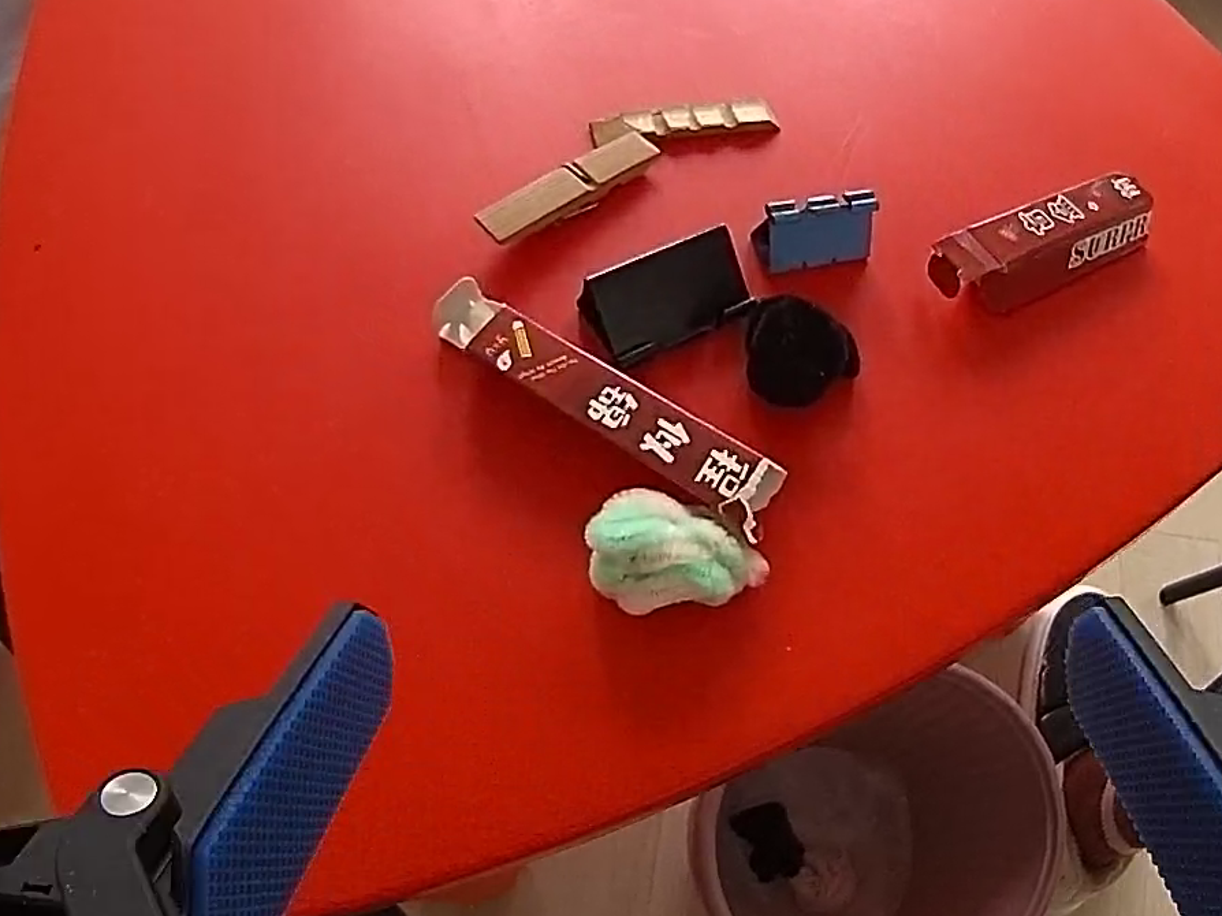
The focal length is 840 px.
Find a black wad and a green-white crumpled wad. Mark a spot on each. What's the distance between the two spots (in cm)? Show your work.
Black wad: at (797, 350), depth ≈ 20.1 cm
Green-white crumpled wad: at (674, 569), depth ≈ 16.8 cm
Difference across the image ≈ 5.3 cm
Depth difference = 20.1 - 16.8 = 3.3 cm
Straight-line distance = √(difference across the image² + depth difference²) = √(5.3² + 3.3²) = 6.2 cm
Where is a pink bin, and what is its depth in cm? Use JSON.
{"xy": [879, 853], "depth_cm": 55.2}
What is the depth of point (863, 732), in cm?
56.4
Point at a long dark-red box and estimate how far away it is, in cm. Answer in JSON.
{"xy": [615, 412], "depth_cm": 18.7}
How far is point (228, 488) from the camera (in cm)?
17.7
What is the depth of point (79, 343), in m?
0.188
